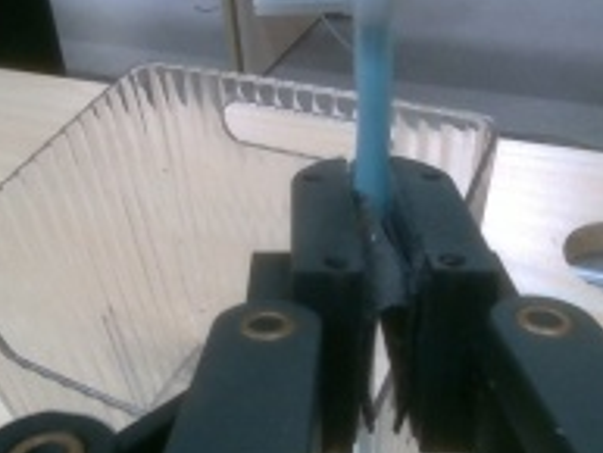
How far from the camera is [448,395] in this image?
0.083 metres

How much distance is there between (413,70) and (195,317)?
1.742 metres

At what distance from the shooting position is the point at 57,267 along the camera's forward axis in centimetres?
18.7

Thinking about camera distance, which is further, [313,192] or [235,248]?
[235,248]

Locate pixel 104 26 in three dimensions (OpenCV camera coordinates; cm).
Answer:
(-67.1, -68.2, 226.5)

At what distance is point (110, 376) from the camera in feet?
0.721

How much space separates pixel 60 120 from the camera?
421 millimetres

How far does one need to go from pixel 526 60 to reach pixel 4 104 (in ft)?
5.631

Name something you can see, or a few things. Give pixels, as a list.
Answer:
- blue toothbrush (367, 92)
- clear bin (114, 248)

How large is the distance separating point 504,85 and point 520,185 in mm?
1549

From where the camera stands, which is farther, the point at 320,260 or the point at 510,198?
the point at 510,198

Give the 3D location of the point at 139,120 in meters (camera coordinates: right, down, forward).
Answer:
(-0.049, -0.032, 0.203)

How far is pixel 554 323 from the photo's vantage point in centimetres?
7.4

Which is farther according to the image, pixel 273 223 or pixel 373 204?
pixel 273 223

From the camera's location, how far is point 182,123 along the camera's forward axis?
0.207m

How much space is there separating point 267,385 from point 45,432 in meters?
0.020

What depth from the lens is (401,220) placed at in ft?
0.310

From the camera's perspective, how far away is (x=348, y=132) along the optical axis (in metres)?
0.185
